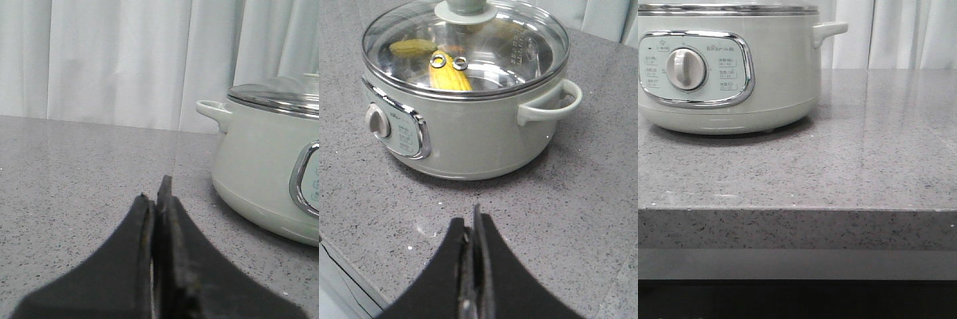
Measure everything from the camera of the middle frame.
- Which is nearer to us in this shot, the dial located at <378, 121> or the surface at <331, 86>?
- The dial located at <378, 121>.
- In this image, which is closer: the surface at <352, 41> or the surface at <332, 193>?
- The surface at <332, 193>.
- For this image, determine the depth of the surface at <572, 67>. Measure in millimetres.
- 605 mm.
